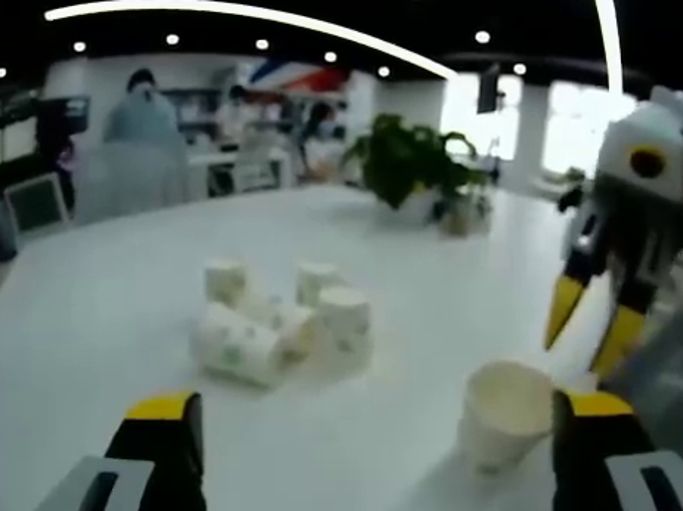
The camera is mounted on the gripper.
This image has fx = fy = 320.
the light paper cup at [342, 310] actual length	0.09 metres.
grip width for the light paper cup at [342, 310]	0.05 metres.
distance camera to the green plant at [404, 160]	0.73 metres.
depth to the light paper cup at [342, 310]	0.29 metres.
